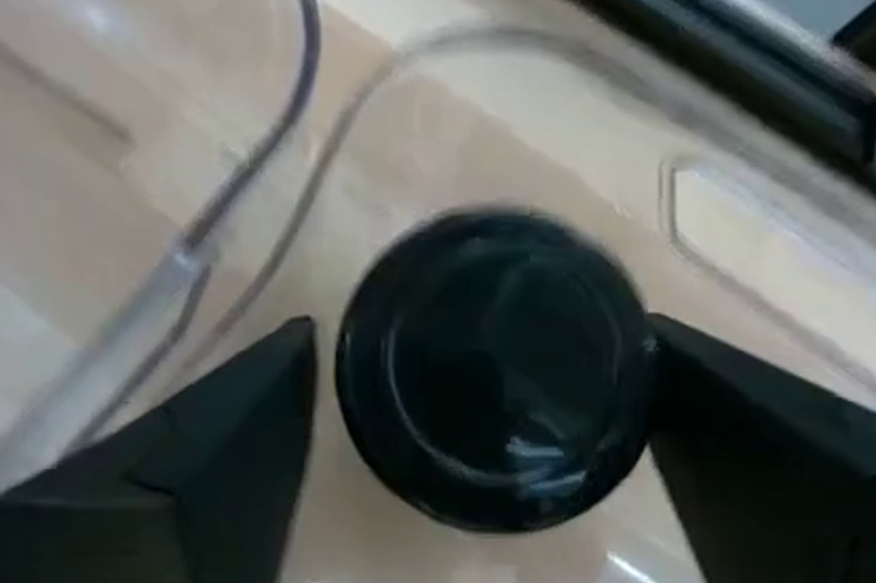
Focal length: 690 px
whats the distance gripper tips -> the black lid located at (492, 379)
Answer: About 1.8 centimetres from the black lid located at (492, 379).
